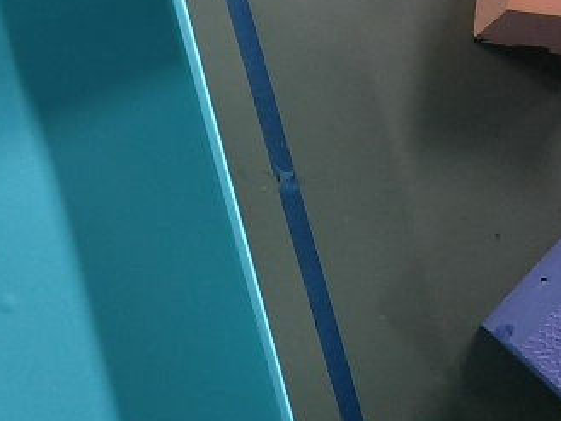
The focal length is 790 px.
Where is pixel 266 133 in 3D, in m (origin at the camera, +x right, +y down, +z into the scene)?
(-0.007, -0.037, 0.378)

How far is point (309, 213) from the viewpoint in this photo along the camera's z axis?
0.379m

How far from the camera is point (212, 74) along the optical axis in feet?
1.236

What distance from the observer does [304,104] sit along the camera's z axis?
37.8 cm

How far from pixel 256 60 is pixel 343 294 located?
0.119m

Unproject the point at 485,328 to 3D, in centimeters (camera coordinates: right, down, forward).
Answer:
(9.6, 5.5, 37.5)

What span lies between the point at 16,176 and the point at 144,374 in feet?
0.371

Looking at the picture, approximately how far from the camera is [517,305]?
363 millimetres

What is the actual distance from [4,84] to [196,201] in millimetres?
108

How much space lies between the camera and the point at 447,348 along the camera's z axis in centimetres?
38.2

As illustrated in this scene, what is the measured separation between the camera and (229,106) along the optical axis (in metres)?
0.377

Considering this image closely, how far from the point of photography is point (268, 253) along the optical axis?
379 millimetres

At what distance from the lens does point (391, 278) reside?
14.99 inches

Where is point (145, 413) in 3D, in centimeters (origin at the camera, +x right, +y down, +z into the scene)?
(-6.5, 9.7, 38.0)

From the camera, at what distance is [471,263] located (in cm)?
38.1

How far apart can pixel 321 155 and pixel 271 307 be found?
0.076 meters

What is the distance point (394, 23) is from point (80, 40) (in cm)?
15.0

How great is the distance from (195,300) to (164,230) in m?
0.037
